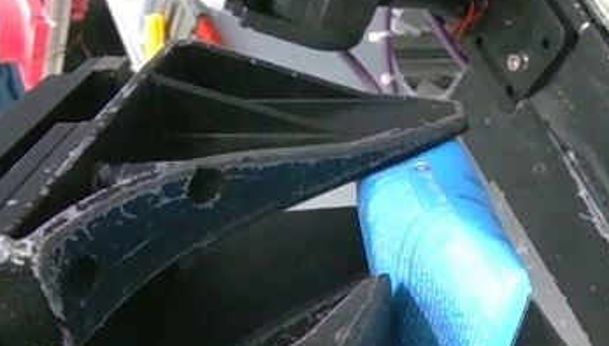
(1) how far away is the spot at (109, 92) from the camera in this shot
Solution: The spot at (109, 92) is at a depth of 8.1 in.
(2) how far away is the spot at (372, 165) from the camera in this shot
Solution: The spot at (372, 165) is at a depth of 7.3 in.
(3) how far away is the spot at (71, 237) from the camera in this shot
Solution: The spot at (71, 237) is at a depth of 5.4 in.
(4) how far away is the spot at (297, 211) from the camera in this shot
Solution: The spot at (297, 211) is at a depth of 8.8 in.
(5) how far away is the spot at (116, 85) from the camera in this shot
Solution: The spot at (116, 85) is at a depth of 8.1 in.
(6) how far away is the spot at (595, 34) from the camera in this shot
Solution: The spot at (595, 34) is at a depth of 15.4 in.
